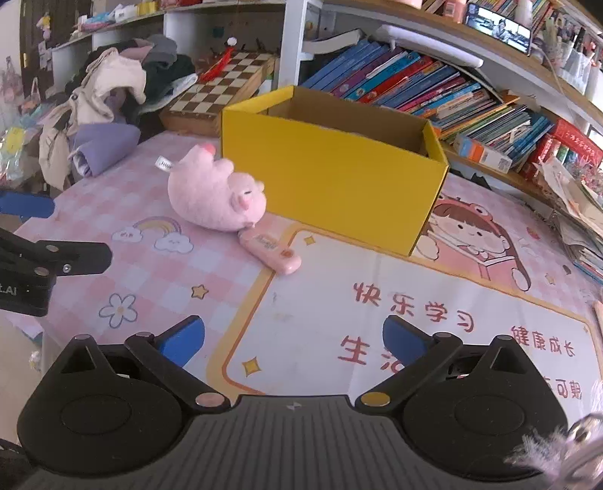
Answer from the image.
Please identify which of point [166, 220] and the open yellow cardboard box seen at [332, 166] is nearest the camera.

the open yellow cardboard box seen at [332, 166]

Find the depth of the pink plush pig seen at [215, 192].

around 26.3 cm

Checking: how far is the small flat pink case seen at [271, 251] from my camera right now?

around 26.0 cm

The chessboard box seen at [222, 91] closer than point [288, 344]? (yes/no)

no

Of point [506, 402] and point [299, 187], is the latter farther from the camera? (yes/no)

yes

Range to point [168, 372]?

around 6.4 cm

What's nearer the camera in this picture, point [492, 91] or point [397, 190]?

point [397, 190]

